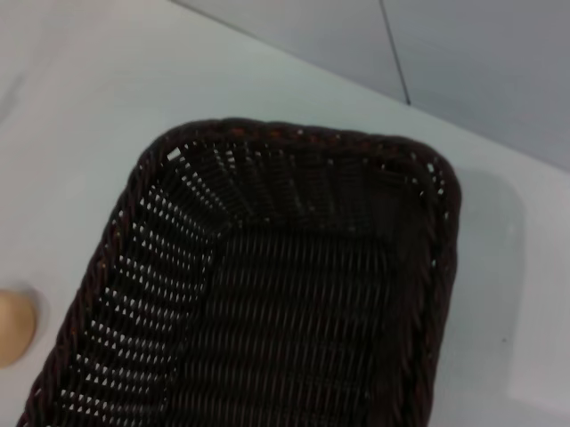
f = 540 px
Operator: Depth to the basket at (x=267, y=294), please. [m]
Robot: Approx. 0.398 m.
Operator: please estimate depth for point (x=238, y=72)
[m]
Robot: Approx. 0.490 m.
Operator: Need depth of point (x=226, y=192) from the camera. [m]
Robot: Approx. 0.399 m.
